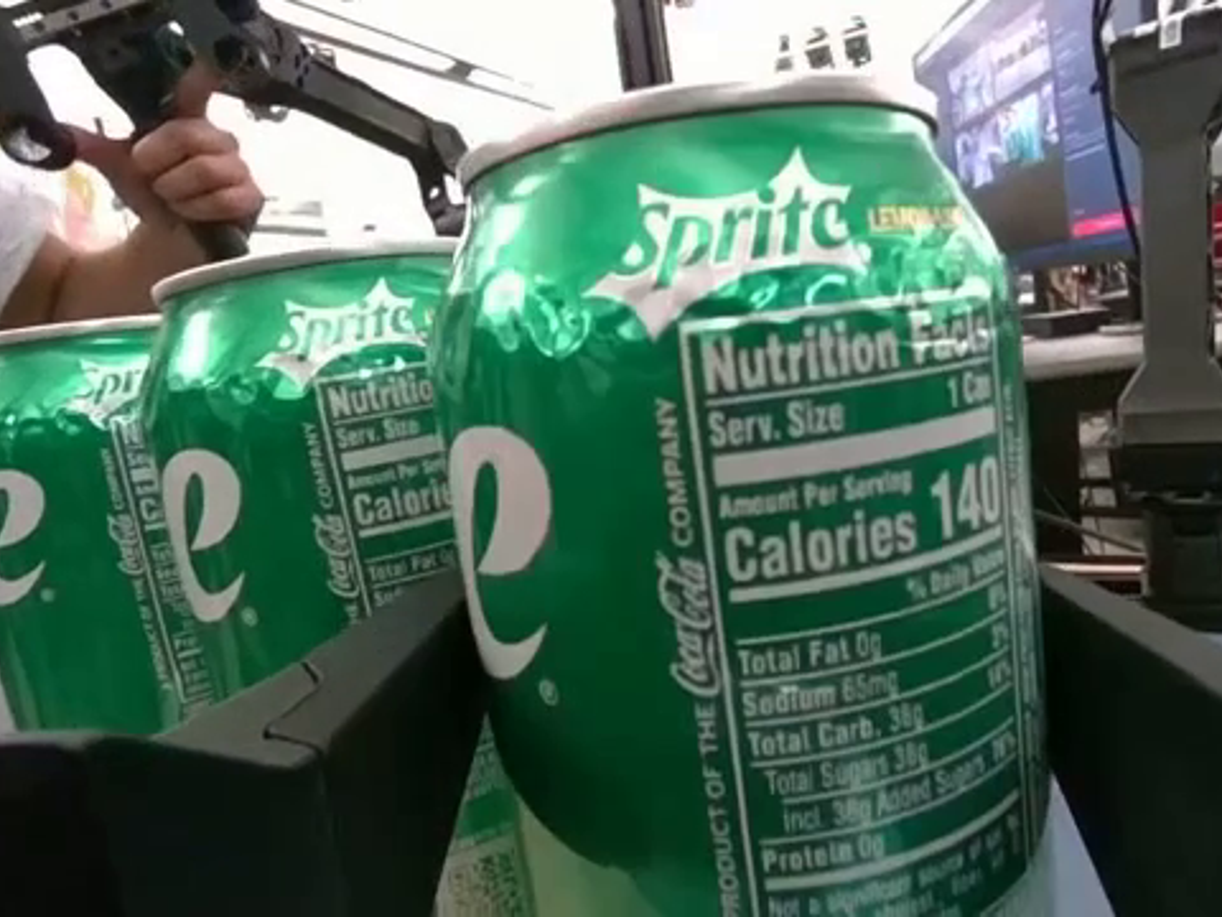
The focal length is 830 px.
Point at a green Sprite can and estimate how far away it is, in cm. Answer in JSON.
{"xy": [724, 360], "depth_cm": 6.9}
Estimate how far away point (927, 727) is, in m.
0.076
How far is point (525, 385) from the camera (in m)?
0.074
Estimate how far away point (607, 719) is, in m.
0.076
